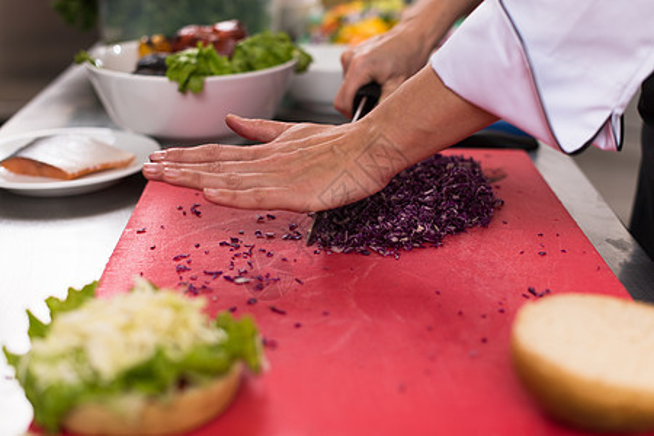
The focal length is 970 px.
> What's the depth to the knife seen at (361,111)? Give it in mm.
around 944 mm
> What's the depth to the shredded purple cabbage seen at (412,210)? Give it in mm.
around 829 mm
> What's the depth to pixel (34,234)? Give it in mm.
around 849 mm
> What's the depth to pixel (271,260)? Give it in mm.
around 785 mm
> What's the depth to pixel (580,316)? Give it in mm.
around 659 mm
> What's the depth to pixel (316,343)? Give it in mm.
around 690 mm
